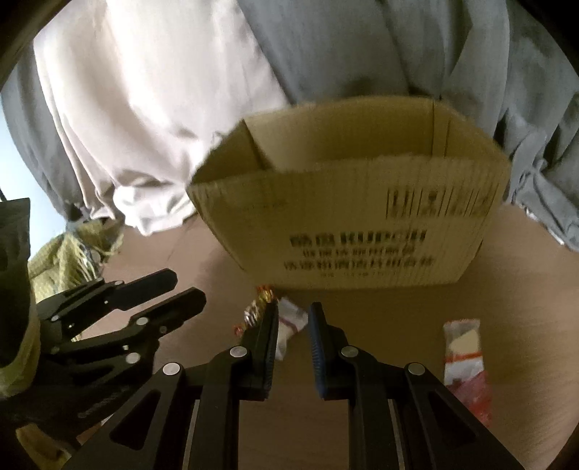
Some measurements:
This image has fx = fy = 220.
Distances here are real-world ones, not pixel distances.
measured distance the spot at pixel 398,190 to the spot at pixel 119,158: 41.9 centimetres
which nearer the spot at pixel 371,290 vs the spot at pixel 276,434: the spot at pixel 276,434
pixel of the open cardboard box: 355,224
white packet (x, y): 291,318
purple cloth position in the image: not in the image
